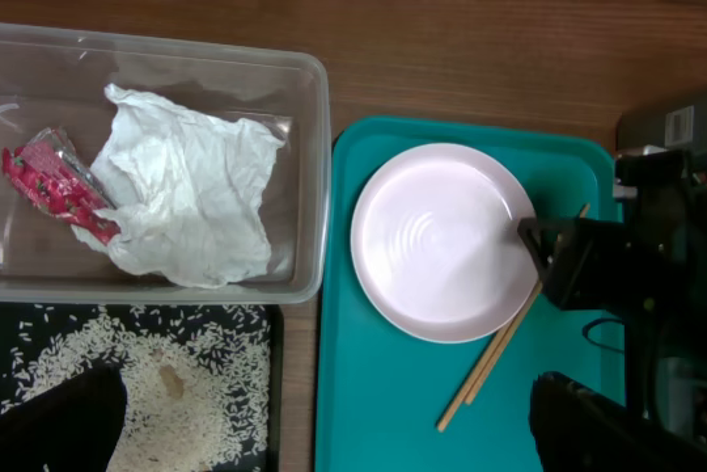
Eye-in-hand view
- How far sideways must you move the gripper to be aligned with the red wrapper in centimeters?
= left by 22.8
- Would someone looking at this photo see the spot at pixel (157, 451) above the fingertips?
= No
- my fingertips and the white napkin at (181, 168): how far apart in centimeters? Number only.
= 32.1
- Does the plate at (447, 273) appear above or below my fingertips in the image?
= Above
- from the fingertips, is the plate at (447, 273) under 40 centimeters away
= Yes
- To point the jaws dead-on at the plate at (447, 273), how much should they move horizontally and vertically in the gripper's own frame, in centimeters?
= right by 11.3 / down by 14.1
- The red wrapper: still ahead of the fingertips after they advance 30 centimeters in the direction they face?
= No
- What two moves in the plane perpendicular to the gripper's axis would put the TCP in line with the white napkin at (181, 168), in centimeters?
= left by 13.2 / down by 3.8
